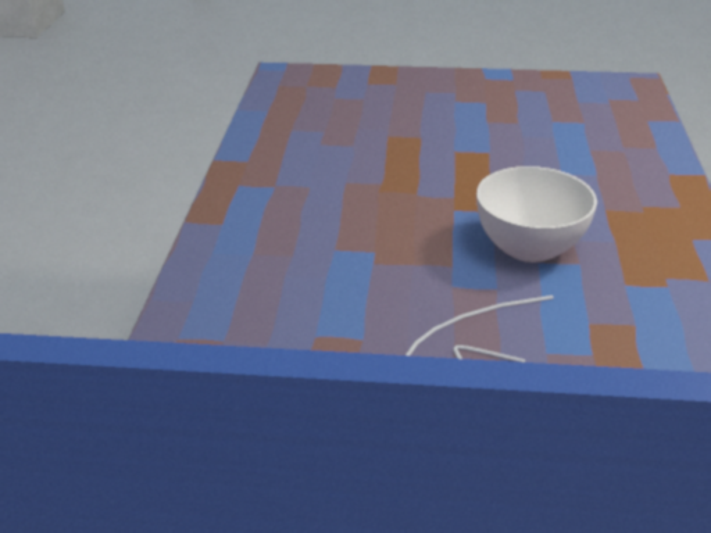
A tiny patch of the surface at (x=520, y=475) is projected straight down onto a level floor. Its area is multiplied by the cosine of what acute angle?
90 degrees.
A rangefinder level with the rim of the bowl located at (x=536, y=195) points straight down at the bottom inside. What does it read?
0.061 m.
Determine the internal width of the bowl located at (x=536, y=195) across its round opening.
0.124 m.
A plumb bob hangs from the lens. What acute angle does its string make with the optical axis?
54 degrees.
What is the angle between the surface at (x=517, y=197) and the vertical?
26 degrees.
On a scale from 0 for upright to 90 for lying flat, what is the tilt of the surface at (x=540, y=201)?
29 degrees.
